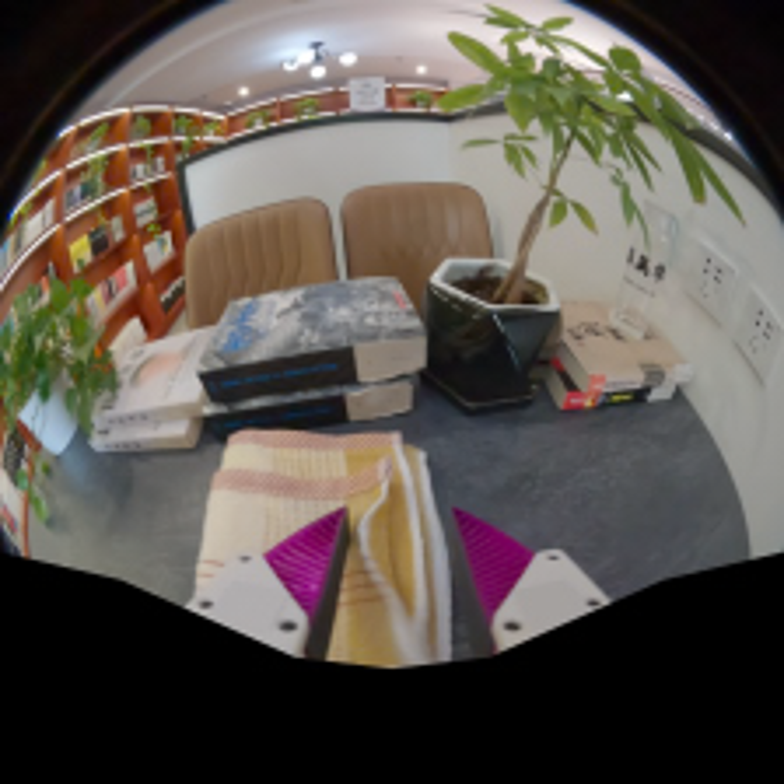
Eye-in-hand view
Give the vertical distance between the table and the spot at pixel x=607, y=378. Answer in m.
about 0.047 m
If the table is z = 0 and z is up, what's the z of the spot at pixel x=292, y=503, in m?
about 0.035 m
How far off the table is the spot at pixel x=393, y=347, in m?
about 0.073 m
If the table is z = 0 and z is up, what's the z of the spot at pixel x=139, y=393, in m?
about 0.047 m
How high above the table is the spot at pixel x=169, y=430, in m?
about 0.022 m
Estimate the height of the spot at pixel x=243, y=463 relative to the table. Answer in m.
about 0.044 m
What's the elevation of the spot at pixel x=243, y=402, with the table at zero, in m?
about 0.042 m
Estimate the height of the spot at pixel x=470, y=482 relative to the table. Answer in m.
about 0.000 m
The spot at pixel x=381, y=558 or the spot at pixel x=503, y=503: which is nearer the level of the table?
the spot at pixel x=503, y=503
